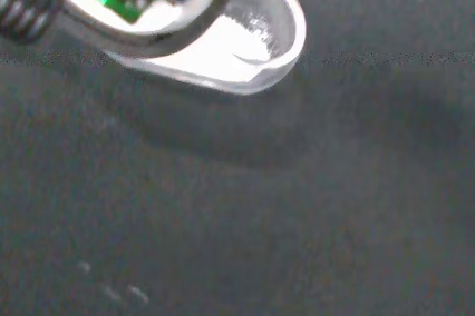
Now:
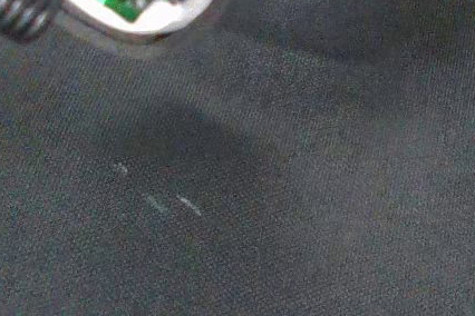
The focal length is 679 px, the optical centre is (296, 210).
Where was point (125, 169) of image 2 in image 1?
[87, 266]
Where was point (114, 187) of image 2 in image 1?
[79, 282]
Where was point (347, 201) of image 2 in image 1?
[263, 282]
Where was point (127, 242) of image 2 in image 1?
out of view
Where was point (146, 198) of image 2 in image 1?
[104, 290]
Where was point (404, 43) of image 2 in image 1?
[310, 148]
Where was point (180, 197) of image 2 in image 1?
[131, 287]
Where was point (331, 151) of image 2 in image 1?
[251, 242]
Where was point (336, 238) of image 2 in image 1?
[254, 313]
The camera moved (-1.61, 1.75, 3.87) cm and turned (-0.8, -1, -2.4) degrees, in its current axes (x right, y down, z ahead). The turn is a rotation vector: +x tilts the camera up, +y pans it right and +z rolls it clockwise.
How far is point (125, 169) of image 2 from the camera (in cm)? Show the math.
Same point in image 1: (87, 266)
Lens distortion: small
With the camera's turn undone = (87, 266) rotated by (0.8, 1, 2.4) degrees = (98, 248)
Parallax in y = 248 - 169 = 79 px
Pixels from centre = 248 - 210 = 38 px
Depth = (focal length · move down - pixels from centre · move ahead) / parallax = (679 · 1.75 - 38 · 3.87) / 79 = (1188.25 - 147.06) / 79 = 1041.19 / 79 = 13.2 cm
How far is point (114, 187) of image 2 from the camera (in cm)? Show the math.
Same point in image 1: (79, 282)
Lens distortion: small
With the camera's turn undone = (79, 282) rotated by (0.8, 1, 2.4) degrees = (90, 263)
Parallax in y = 263 - 187 = 76 px
Pixels from centre = 263 - 210 = 53 px
Depth = (focal length · move down - pixels from centre · move ahead) / parallax = (679 · 1.75 - 53 · 3.87) / 76 = (1188.25 - 205.11) / 76 = 983.14 / 76 = 12.9 cm
